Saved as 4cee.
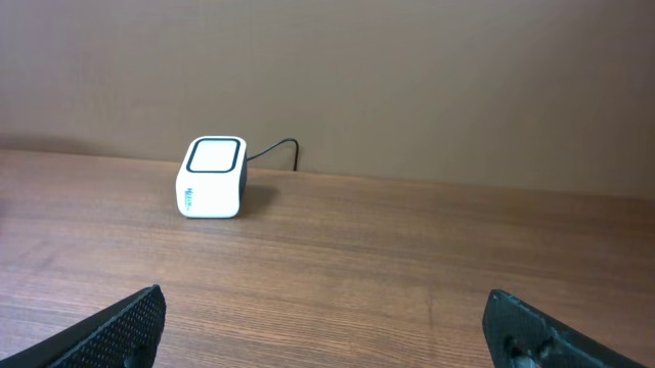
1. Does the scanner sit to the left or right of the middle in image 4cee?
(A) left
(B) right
A
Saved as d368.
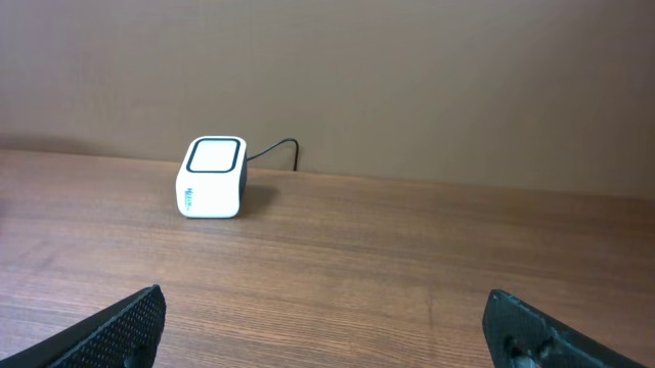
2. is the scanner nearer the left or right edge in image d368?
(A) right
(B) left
B
